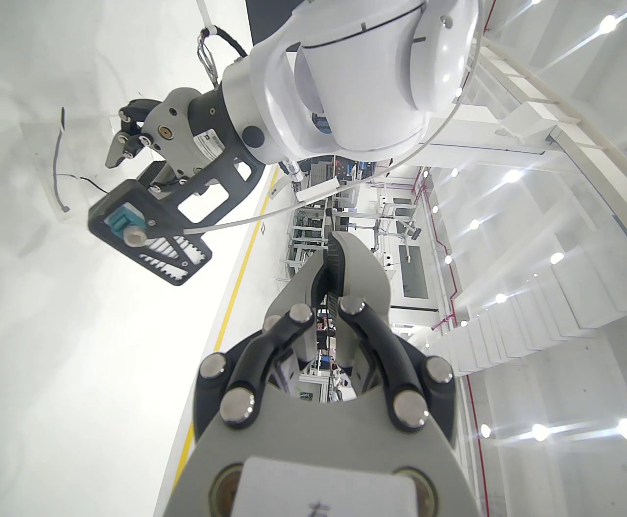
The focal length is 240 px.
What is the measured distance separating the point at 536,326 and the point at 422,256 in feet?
12.28

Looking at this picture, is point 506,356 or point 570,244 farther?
point 506,356

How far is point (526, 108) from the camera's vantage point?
335.5 centimetres

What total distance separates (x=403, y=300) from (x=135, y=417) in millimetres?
7146

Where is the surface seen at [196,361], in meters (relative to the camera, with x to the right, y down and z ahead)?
(-0.246, 0.222, 0.449)

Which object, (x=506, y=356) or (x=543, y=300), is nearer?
(x=543, y=300)

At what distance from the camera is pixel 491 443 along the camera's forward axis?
14.284 ft

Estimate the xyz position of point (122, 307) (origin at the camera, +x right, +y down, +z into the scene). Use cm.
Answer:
(-25.1, 7.4, 27.9)

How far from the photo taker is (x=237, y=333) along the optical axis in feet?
7.72

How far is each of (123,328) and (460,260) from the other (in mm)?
6405

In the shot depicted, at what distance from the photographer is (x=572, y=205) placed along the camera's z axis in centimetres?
303.2

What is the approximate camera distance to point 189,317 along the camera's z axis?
422 mm

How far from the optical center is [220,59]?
1.426 ft

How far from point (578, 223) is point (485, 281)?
190.2 centimetres

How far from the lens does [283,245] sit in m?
3.96

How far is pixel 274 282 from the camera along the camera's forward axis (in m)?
3.61

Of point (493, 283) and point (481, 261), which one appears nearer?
point (493, 283)

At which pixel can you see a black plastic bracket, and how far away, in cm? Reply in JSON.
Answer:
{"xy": [148, 229], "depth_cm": 15.2}

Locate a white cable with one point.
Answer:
[254, 219]
